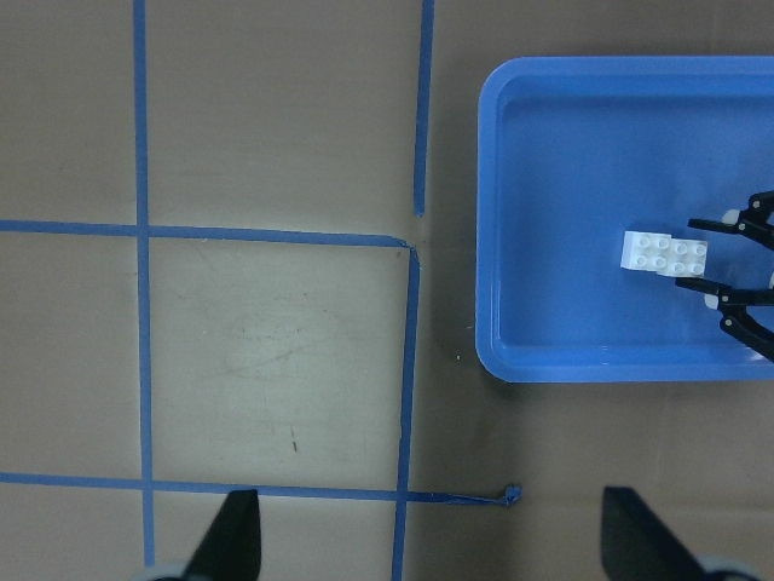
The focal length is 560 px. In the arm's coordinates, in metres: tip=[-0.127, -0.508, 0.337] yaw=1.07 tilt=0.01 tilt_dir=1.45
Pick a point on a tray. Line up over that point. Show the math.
Tray: pixel (600, 145)
Spot straight below the gripper: (404, 314)
Error right in the image ≈ 0.171 m
Error up in the image ≈ 0.144 m
Image right, in the arm's axes = (cos(yaw), sin(yaw)) = (cos(1.07), sin(1.07)) = (0.480, 0.877)
Image up, in the arm's axes = (-sin(yaw), cos(yaw)) = (-0.877, 0.480)
Move = error right × image right + error up × image up = 0.171 × (0.480, 0.877) + 0.144 × (-0.877, 0.480) = (-0.044, 0.219) m
Goal = tip + move = (-0.127, -0.508) + (-0.044, 0.219) = (-0.171, -0.289) m
Distance to move = √((-0.044)² + 0.219²) = 0.223 m
Lined up already (within 0.02 m)? 0.223 ≥ 0.02, so no
